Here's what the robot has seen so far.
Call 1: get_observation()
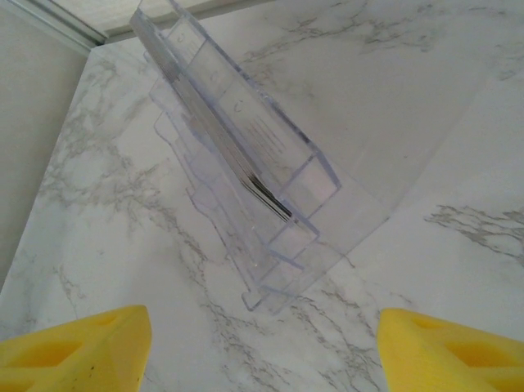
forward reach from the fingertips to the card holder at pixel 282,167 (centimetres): 16
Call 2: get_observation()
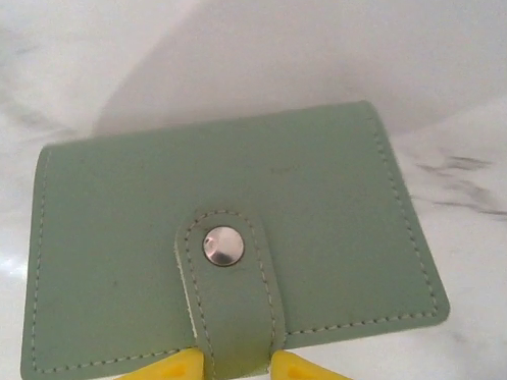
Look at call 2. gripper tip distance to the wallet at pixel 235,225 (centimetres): 4
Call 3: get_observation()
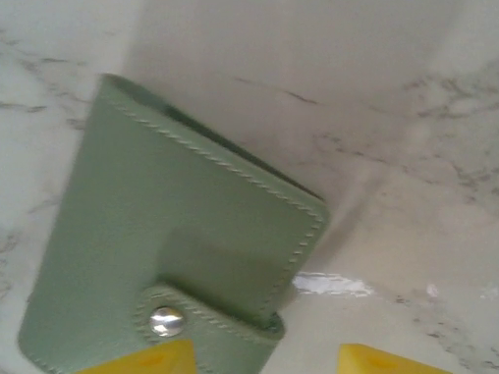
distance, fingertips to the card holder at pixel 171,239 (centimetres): 4
